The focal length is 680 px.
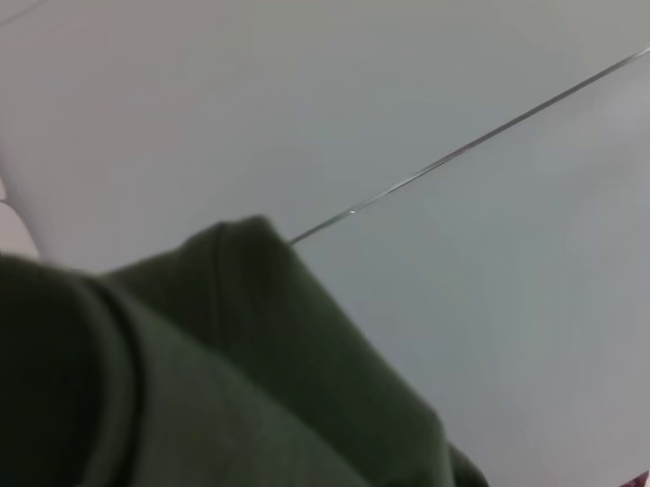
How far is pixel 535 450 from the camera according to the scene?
67.5 cm

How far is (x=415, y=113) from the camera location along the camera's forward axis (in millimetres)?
708

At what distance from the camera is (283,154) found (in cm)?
71.3

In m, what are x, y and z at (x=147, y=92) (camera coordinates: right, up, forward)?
(-0.187, 0.160, 0.729)

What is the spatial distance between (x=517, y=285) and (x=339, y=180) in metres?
0.208

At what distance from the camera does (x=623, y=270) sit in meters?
0.685

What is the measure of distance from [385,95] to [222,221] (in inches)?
8.39

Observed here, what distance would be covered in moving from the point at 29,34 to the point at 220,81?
215 millimetres

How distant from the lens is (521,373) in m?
0.681

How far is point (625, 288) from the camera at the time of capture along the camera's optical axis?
684mm

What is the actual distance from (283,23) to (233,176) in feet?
0.557

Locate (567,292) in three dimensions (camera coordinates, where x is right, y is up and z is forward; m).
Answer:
(0.240, -0.049, 0.685)

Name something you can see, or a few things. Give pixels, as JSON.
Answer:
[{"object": "olive fabric", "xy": [191, 408]}]

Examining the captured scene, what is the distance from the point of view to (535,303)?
68.6cm

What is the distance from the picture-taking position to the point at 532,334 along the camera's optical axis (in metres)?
0.683
